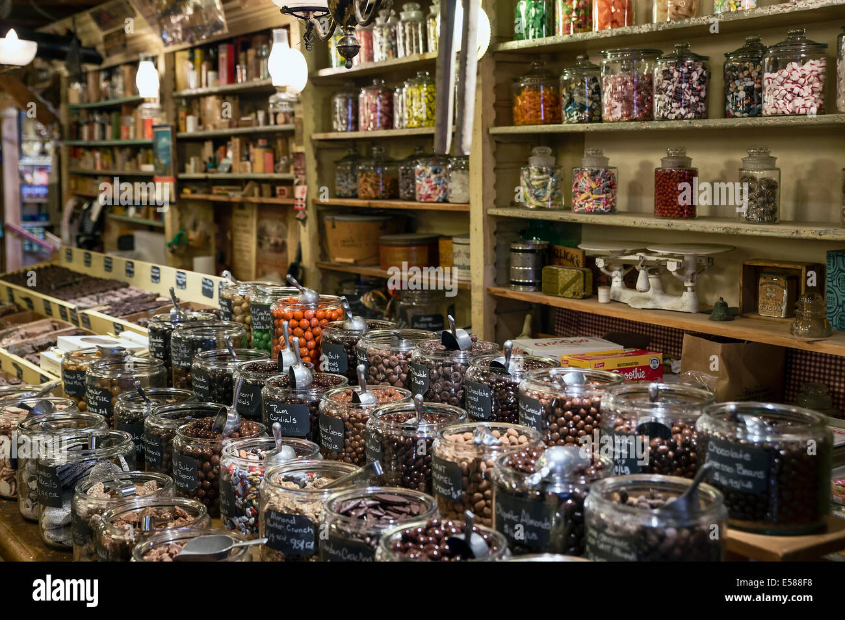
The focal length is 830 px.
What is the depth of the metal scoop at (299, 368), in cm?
182.4
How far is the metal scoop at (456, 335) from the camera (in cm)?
186.7
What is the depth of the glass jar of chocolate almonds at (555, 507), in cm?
115.6
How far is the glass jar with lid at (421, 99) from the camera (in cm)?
408.6
